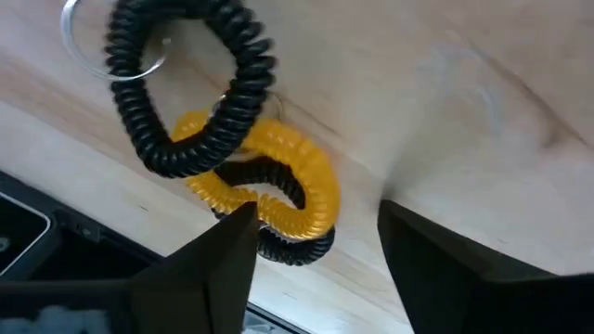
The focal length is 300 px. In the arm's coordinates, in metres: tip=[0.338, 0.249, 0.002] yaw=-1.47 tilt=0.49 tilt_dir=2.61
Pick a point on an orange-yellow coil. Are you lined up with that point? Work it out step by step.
Orange-yellow coil: pixel (320, 186)
Where the gripper would land: (325, 216)
Offset right in the image ≈ -0.002 m
Offset up in the image ≈ 0.022 m
Image right, in the arm's axes = (cos(yaw), sin(yaw)) = (cos(-1.47), sin(-1.47)) = (0.101, -0.995)
Image up, in the arm's axes = (-sin(yaw), cos(yaw)) = (0.995, 0.101)
Move = offset right * image right + offset up * image up = -0.002 * (0.101, -0.995) + 0.022 * (0.995, 0.101) = (0.022, 0.004) m
Goal = tip + move = (0.338, 0.249) + (0.022, 0.004) = (0.360, 0.253) m
Distance to move = sqrt(0.022^2 + 0.004^2) = 0.022 m
Lined up (within 0.02 m)? 0.022 >= 0.02, so no
